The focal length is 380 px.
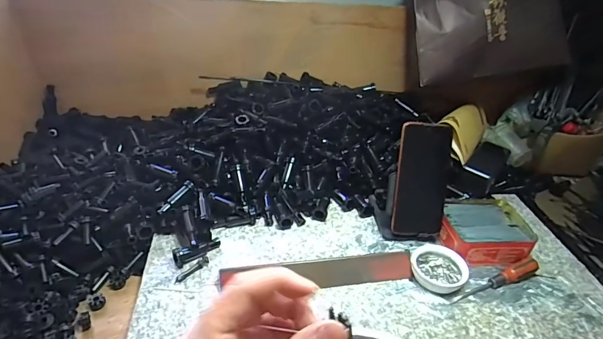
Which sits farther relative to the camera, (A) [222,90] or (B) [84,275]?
(A) [222,90]

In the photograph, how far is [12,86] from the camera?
682mm

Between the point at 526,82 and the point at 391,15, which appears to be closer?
the point at 391,15

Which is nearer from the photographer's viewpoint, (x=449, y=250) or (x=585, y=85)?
(x=449, y=250)

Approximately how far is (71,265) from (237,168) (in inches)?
10.52

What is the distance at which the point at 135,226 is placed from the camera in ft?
1.759

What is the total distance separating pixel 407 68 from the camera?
31.98 inches

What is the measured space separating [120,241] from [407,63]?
0.640 metres

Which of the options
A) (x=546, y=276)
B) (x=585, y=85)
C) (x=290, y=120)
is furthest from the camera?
(x=585, y=85)

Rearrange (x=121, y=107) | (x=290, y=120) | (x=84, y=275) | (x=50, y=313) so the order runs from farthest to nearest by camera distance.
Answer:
(x=121, y=107), (x=290, y=120), (x=84, y=275), (x=50, y=313)

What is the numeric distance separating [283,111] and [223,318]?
1.857ft

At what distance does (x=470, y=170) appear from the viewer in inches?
26.75

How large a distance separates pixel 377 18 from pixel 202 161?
0.469 metres

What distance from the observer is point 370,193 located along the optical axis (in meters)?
0.686

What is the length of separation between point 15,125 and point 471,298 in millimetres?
811

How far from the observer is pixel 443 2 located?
0.709 metres

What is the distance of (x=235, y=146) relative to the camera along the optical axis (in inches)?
26.29

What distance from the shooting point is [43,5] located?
672mm

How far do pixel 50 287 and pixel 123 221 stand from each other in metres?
0.120

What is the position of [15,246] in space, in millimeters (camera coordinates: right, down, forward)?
(-355, 96, 474)

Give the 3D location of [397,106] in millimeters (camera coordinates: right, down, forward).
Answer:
(209, -137, 831)

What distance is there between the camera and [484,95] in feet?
3.188

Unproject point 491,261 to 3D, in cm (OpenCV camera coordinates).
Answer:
(28.4, 13.8, 57.0)
